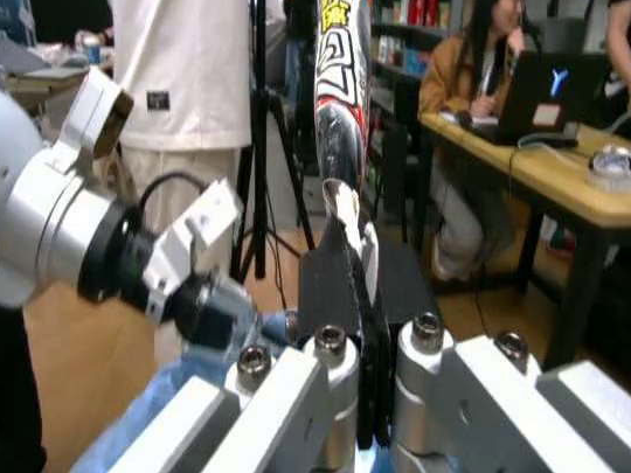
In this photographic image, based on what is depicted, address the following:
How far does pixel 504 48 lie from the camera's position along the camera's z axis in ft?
5.159

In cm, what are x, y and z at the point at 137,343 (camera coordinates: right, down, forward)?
(-72.3, 32.6, 150.0)

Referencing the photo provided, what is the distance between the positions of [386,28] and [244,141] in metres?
2.363

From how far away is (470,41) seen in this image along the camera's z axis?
1.624 m

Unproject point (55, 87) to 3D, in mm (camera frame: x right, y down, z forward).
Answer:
(-1242, -535, 1746)

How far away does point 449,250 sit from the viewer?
1.789 m

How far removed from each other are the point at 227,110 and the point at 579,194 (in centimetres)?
89.6

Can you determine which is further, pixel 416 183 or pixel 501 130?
pixel 416 183

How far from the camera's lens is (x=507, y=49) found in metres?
1.560

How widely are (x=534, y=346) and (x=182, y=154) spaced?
1.667 m

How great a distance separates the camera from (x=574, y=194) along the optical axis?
0.969 metres

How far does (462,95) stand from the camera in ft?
5.504

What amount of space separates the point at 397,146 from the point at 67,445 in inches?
60.36

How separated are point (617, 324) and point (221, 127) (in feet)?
5.657

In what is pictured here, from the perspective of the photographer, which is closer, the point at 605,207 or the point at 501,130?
the point at 605,207

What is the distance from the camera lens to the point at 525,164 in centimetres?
116.2

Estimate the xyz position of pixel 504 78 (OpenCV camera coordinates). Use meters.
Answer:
(0.797, -0.500, 1.586)

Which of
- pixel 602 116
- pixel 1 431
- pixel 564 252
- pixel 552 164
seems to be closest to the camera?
pixel 1 431

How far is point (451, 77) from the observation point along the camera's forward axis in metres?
1.685

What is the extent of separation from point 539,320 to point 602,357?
28.5 cm

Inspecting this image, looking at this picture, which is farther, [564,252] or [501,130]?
[564,252]

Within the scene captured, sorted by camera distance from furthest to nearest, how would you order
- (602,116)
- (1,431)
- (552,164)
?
1. (602,116)
2. (552,164)
3. (1,431)

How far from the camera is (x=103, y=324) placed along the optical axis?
62.46 inches
